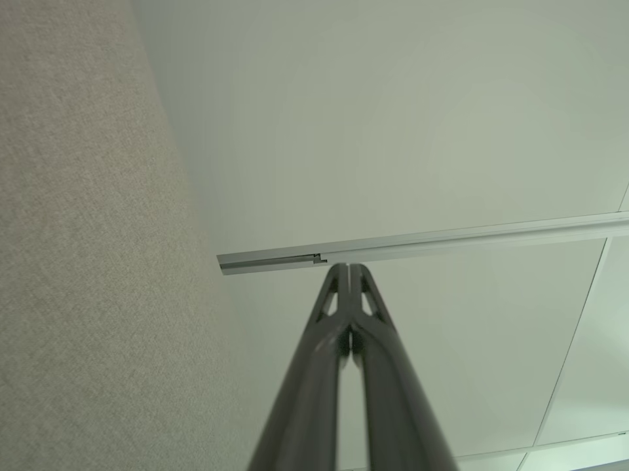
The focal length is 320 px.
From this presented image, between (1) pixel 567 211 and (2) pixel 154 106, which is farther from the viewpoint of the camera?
(1) pixel 567 211

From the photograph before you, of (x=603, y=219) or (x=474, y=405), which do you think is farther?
(x=474, y=405)

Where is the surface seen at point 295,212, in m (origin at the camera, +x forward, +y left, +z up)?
(0.721, 0.040, 0.050)

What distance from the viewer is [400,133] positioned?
613 millimetres

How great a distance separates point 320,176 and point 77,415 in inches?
21.81

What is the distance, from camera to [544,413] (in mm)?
981

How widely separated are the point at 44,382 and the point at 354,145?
570 millimetres

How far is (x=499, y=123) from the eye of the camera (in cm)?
57.6

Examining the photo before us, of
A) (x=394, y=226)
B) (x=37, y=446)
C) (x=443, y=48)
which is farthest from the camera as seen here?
(x=394, y=226)

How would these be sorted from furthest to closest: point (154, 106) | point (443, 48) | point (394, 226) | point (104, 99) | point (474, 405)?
point (474, 405)
point (394, 226)
point (443, 48)
point (154, 106)
point (104, 99)

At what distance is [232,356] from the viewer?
1.476 feet

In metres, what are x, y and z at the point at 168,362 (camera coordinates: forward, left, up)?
(0.289, 0.125, -0.110)

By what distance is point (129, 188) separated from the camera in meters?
0.278

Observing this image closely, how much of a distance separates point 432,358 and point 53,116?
0.933 metres

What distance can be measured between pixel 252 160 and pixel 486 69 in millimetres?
465

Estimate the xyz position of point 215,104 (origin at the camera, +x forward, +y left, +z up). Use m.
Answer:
(0.626, 0.178, 0.240)

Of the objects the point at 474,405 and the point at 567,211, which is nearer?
the point at 567,211

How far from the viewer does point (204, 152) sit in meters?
0.667

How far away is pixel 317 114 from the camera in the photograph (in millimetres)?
619

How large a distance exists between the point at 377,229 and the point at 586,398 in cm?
98.9

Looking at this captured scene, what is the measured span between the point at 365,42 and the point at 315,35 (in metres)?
0.085

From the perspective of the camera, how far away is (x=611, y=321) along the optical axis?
78.9 cm

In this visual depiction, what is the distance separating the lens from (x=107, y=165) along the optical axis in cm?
25.5
